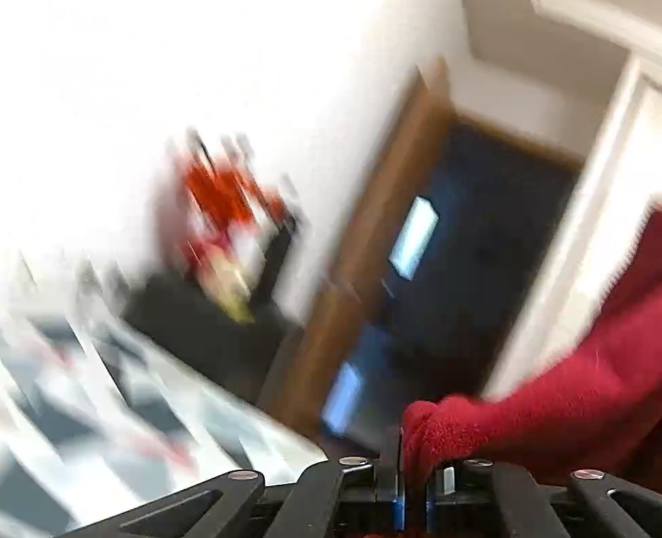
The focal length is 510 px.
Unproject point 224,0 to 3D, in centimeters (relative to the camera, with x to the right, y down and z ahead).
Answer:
(-24.3, -56.6, 96.8)

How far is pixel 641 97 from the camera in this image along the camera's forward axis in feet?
6.665

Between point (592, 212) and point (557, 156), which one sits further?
point (557, 156)

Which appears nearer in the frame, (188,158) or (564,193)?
(188,158)

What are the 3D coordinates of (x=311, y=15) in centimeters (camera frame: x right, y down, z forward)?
(-7.5, -68.7, 128.1)

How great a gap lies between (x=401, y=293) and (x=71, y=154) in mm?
2298

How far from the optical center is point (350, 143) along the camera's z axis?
5.994 ft

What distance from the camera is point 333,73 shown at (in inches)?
59.97

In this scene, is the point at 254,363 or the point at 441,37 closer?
the point at 254,363

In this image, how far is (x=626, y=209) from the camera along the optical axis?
202.9 cm

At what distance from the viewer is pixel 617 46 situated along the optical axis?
203.6cm

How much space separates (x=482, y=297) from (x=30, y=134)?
2.516m

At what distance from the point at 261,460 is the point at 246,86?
2.769 feet

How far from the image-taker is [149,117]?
3.096 ft

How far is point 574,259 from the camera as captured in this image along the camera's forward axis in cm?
206.6

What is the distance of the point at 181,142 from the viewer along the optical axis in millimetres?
1056

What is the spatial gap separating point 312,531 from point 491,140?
3041mm

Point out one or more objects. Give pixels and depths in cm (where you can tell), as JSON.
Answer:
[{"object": "black-and-white geometric cover", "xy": [39, 413], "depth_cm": 61.5}, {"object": "dark red fleecy garment", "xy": [653, 358]}]
